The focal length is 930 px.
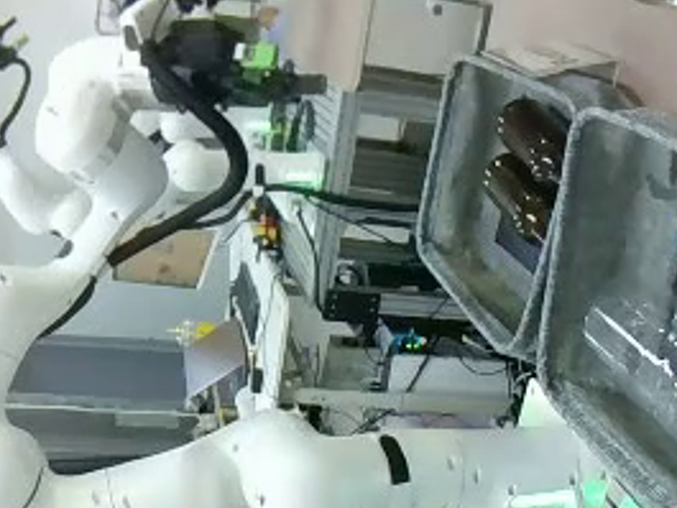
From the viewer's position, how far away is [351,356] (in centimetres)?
262.8

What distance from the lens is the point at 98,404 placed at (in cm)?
511.0

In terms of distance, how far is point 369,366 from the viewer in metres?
2.64

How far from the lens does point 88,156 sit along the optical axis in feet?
3.35

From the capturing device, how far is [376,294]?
252.3cm

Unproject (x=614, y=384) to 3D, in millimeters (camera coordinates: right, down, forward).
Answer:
(206, 94, 669)

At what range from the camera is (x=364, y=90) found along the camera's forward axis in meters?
2.43

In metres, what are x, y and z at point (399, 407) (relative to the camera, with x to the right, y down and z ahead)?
(0.171, 0.423, 2.550)

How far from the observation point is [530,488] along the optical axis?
3.358 ft

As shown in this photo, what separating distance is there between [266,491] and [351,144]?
1.43 meters

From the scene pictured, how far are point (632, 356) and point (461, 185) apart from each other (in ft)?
1.19

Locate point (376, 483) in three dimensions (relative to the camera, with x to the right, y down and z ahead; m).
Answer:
(0.042, 0.250, 0.992)

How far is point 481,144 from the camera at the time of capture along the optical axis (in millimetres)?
977

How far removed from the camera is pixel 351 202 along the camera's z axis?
7.482ft
